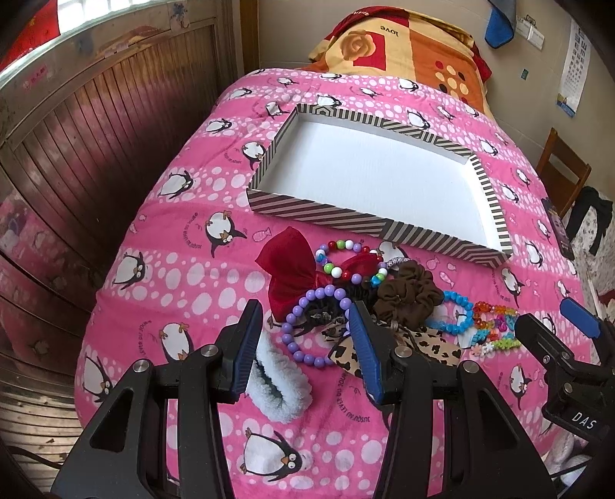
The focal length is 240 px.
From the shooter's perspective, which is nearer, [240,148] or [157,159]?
[240,148]

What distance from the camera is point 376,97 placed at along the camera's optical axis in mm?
423

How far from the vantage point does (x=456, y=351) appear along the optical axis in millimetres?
158

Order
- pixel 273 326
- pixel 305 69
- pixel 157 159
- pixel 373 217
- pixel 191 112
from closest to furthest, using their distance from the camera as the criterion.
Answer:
pixel 273 326 < pixel 373 217 < pixel 157 159 < pixel 191 112 < pixel 305 69

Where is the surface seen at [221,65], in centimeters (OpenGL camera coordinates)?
(-25.1, 56.5, -52.4)

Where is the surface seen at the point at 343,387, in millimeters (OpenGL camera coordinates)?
(33, -115, -175)

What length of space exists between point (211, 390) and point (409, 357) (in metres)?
0.07

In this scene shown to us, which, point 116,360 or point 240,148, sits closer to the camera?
point 116,360

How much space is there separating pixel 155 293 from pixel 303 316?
0.15 metres

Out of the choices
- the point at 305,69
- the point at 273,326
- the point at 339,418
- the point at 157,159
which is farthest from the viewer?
the point at 305,69

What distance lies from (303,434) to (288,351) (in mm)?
76

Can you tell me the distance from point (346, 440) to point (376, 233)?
205 millimetres

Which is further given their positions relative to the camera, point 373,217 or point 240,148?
point 240,148

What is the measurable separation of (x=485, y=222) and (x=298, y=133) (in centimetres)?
32.2

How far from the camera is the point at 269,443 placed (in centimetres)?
14.5

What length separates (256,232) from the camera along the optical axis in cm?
25.1

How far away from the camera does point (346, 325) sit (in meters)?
0.18

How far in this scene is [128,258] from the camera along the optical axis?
223 millimetres

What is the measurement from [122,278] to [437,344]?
32.4 centimetres

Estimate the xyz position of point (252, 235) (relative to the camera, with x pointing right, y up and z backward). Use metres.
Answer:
(-0.055, 0.017, -0.249)

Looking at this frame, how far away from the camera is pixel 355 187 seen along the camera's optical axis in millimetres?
291

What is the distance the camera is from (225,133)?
0.33 meters

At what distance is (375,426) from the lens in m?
0.15
